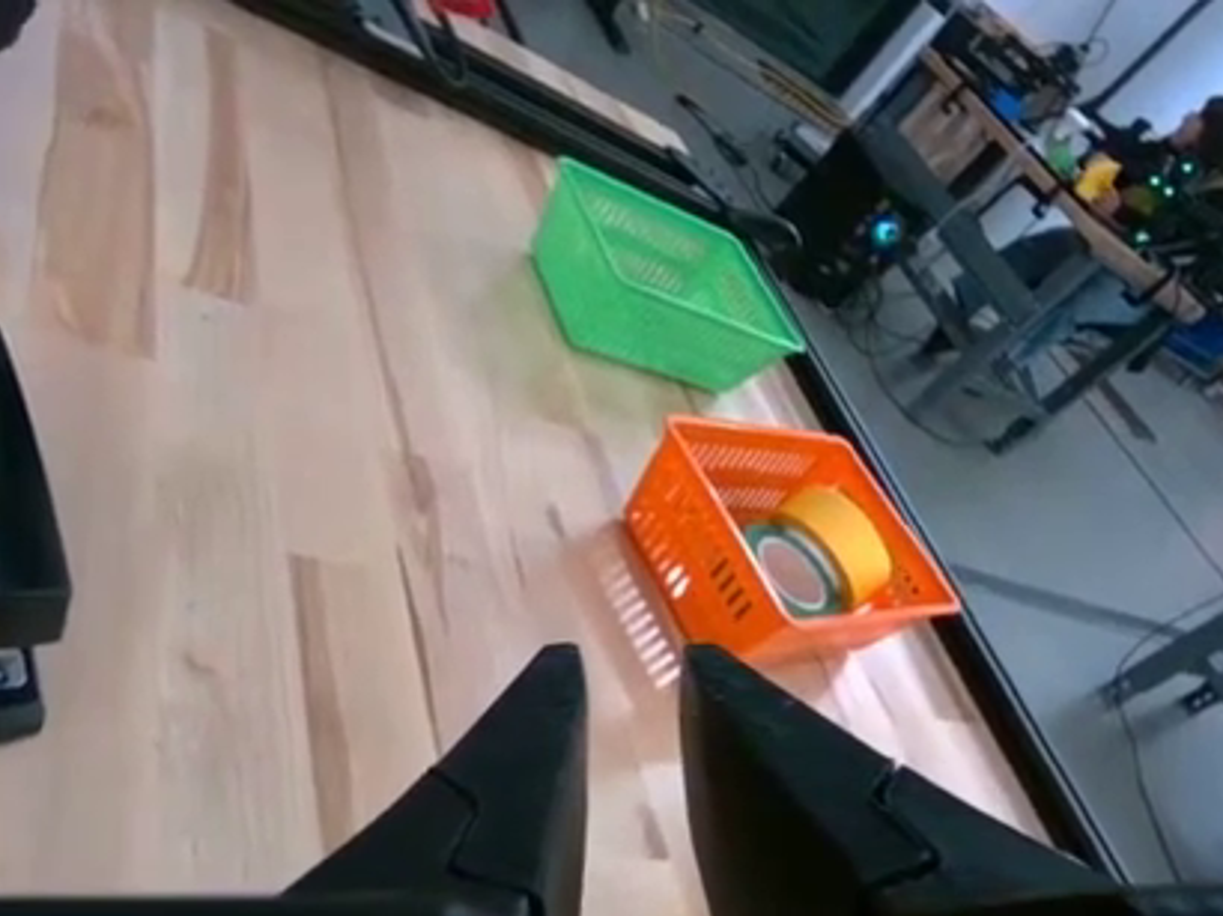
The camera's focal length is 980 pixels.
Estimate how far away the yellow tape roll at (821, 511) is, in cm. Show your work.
True size ≈ 5.9 cm
Edges: (801, 490), (878, 586)
Size in the image = √((878 - 801)² + (586 - 490)²) = 123 px
Distance from the camera = focal length × true size / size in the image = 980 × 5.9 / 123 = 47.0 cm
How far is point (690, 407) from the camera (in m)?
0.58
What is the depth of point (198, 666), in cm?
28.7
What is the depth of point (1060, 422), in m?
4.39
